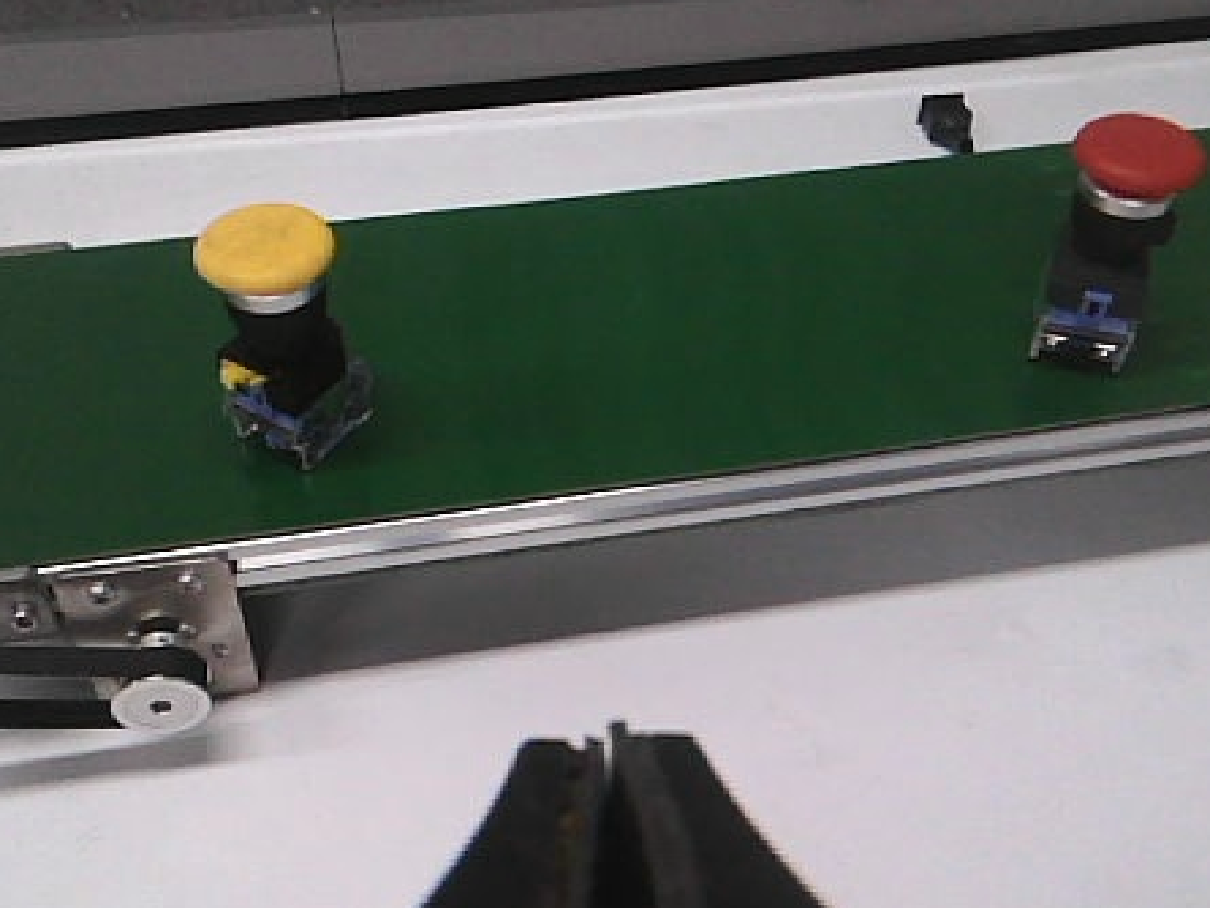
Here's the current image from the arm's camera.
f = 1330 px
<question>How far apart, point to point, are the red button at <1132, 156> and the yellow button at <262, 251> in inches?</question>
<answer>~10.0 in</answer>
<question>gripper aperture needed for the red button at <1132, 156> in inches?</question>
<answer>~1.5 in</answer>
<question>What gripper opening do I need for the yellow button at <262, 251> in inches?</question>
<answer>~1.5 in</answer>
